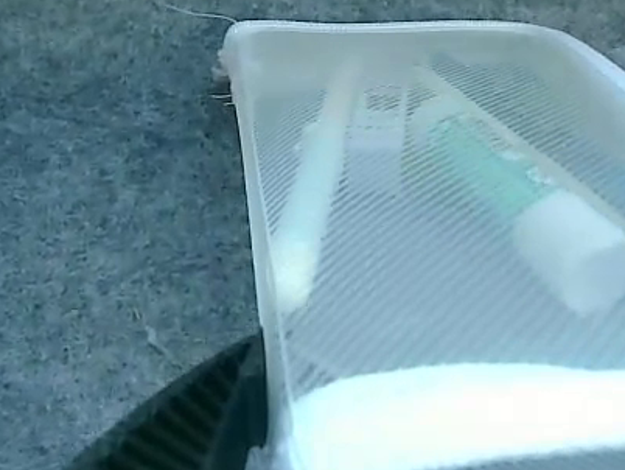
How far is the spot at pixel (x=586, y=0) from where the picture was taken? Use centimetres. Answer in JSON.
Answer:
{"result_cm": 28.3}
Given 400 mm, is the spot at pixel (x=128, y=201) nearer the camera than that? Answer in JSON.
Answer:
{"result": true}
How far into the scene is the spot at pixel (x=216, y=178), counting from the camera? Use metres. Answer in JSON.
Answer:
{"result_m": 0.276}
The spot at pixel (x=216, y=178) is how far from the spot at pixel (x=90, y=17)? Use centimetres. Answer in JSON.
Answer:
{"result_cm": 8.5}
